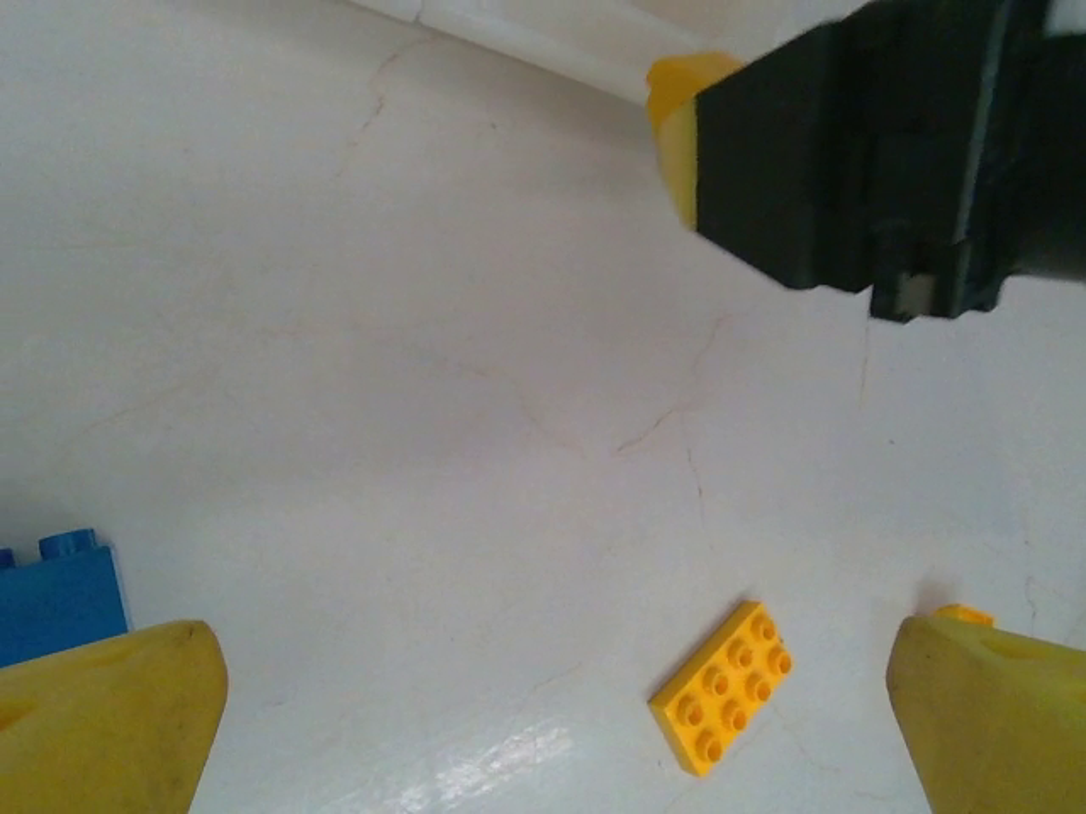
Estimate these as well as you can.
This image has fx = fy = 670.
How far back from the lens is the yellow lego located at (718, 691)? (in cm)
24.9 cm

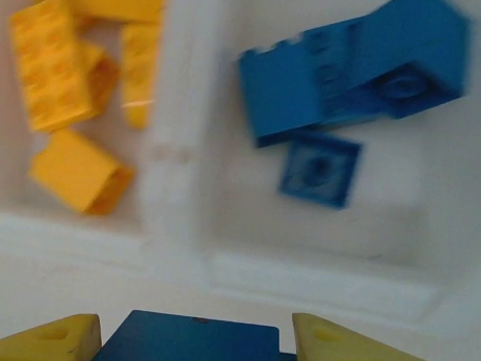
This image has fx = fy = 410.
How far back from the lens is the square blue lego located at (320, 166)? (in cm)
19.3 cm

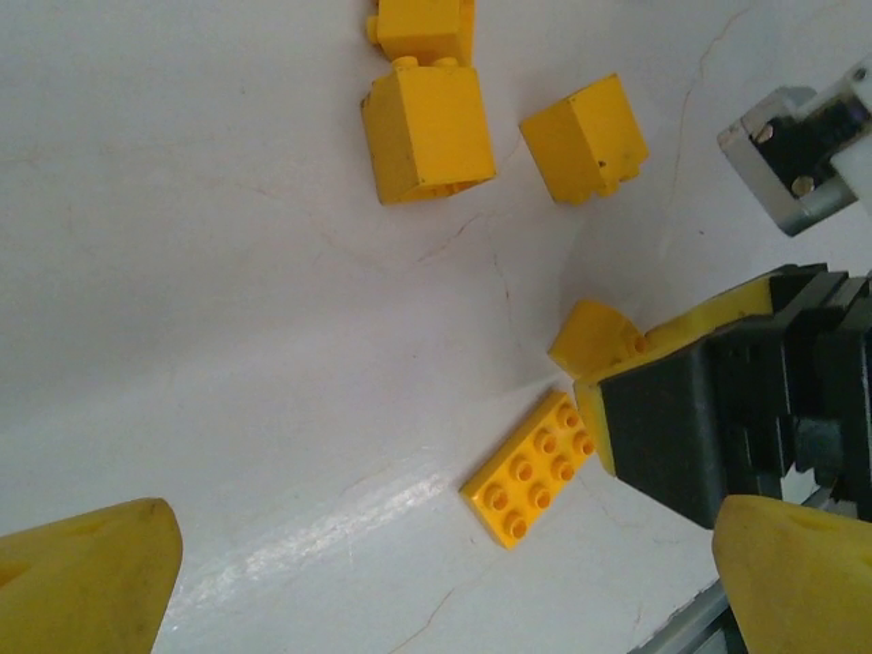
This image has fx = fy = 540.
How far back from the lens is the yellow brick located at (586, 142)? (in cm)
21.1 cm

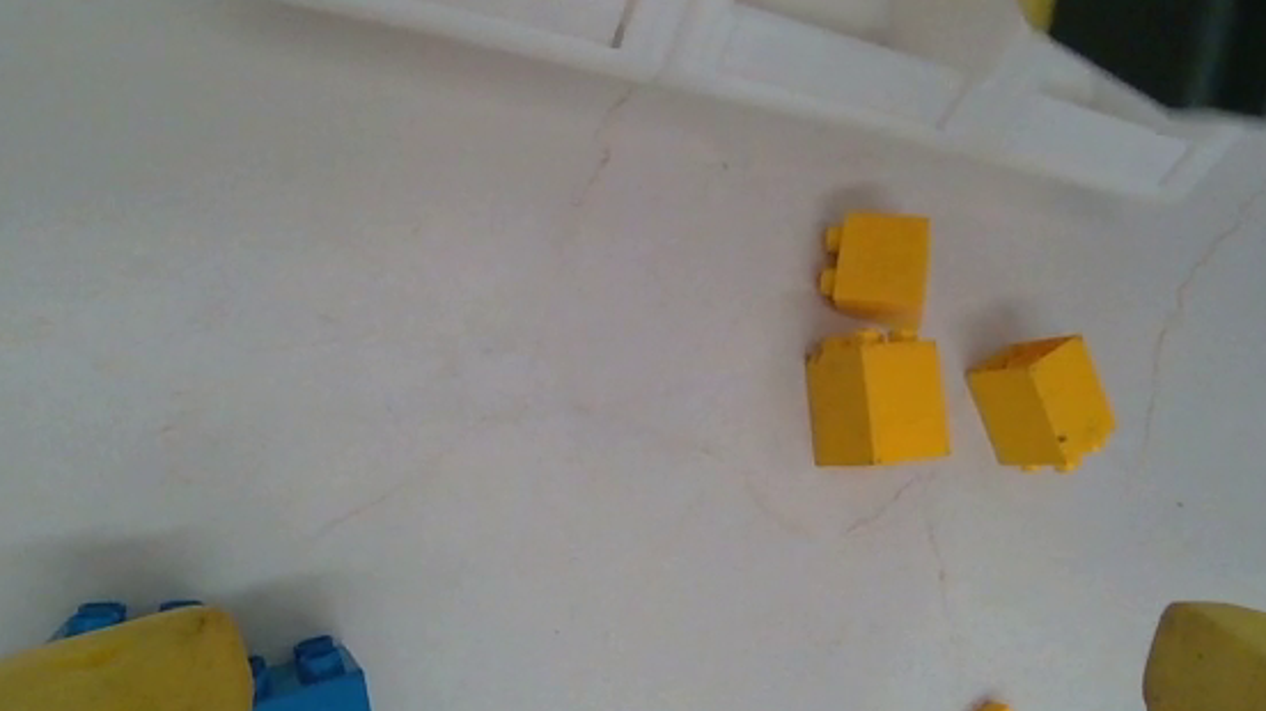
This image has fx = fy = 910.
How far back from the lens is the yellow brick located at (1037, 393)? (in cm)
31.7 cm

